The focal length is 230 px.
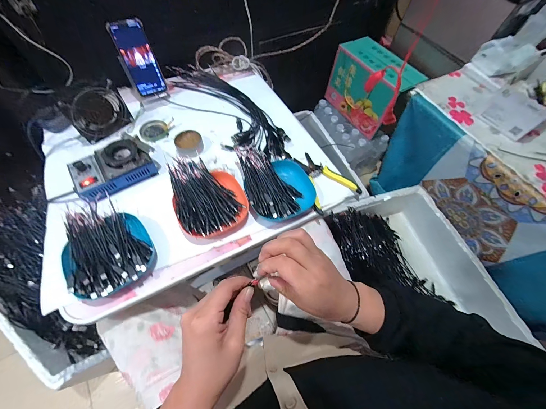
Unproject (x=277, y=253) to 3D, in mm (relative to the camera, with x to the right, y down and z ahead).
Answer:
(5, 55, 263)

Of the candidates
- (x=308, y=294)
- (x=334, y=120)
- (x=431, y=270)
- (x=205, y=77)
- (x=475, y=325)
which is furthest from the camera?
(x=334, y=120)

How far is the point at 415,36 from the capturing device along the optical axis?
823 millimetres

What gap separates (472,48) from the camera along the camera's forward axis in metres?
0.685

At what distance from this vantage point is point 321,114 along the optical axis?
1100 mm

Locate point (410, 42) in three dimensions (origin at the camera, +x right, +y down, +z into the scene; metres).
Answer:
(0.498, -0.586, 0.846)

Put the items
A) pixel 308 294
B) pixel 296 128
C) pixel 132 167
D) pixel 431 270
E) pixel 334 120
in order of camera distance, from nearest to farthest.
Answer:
pixel 308 294, pixel 132 167, pixel 296 128, pixel 431 270, pixel 334 120

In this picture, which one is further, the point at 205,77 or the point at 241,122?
the point at 205,77

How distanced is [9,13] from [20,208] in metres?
0.503

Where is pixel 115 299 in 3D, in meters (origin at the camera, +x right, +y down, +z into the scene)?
(-0.267, 0.162, 0.398)

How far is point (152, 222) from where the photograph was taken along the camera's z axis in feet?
1.553

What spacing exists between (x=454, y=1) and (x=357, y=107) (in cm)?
38.7

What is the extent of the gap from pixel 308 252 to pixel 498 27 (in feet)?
2.819

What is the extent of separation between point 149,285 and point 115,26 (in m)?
0.601

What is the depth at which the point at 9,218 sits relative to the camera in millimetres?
662

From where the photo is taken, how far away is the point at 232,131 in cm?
60.6

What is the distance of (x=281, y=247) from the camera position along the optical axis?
0.858 ft

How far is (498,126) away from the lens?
60.2cm

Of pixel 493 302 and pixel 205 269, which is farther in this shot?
pixel 493 302

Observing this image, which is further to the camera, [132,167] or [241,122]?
[241,122]

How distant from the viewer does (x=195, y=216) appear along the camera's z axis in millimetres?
437

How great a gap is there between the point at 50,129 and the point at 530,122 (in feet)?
3.779

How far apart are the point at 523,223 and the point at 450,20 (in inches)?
24.36
